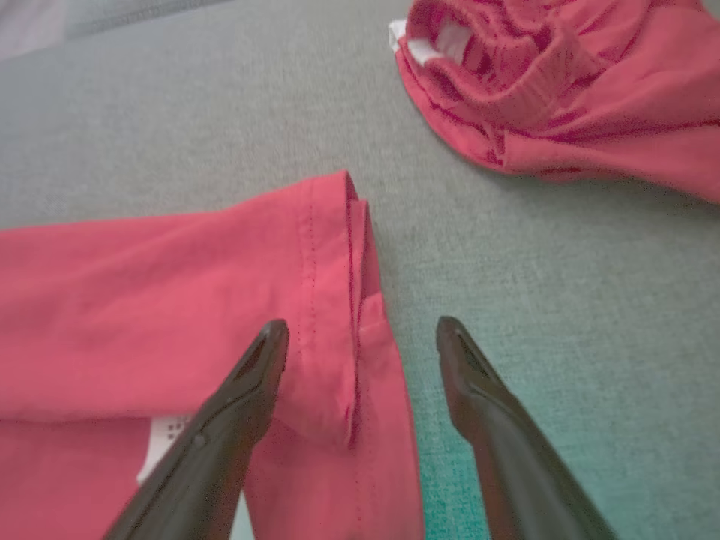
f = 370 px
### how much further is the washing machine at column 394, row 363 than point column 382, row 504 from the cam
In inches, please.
not in the image

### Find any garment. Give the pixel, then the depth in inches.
column 100, row 301, 5.2 inches

